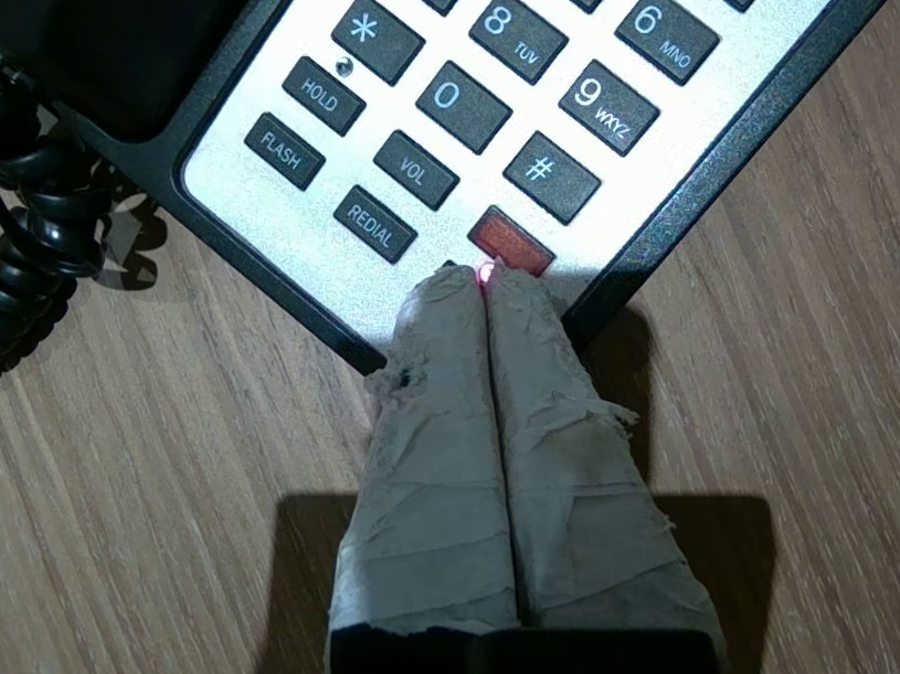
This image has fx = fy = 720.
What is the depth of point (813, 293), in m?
0.16
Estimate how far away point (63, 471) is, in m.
0.17
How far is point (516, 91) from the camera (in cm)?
12.6
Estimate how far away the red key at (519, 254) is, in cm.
13.3
